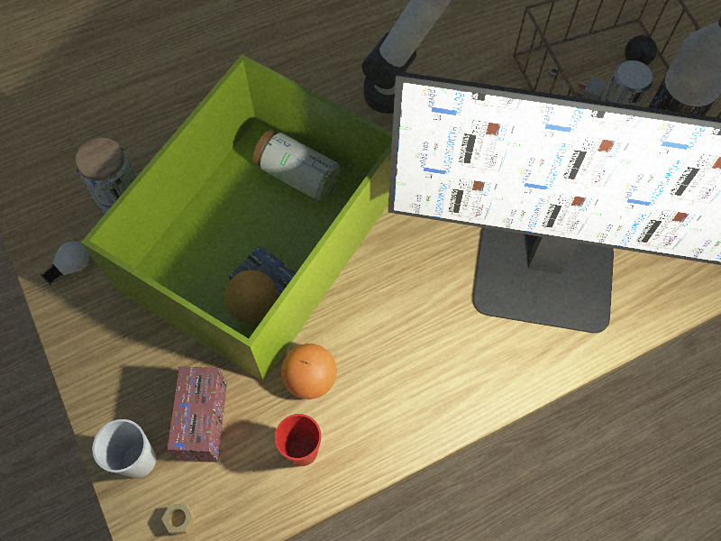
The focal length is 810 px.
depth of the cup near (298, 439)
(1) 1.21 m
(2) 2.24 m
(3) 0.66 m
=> 1
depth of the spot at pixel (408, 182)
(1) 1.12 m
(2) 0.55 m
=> 1
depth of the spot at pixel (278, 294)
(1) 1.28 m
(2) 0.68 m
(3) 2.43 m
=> 1
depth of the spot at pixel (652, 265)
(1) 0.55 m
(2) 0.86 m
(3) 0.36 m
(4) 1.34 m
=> 4
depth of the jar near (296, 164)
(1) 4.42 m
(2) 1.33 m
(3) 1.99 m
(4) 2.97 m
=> 2
